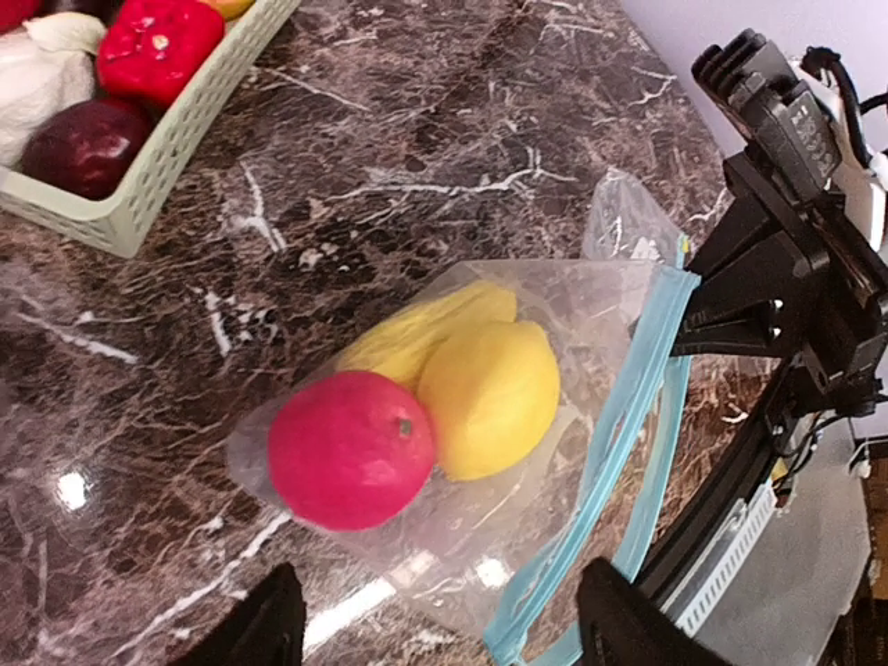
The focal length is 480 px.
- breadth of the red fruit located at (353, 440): 7.7 cm
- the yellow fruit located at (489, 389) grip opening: 6.9 cm
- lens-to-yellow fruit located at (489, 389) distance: 22.1 cm
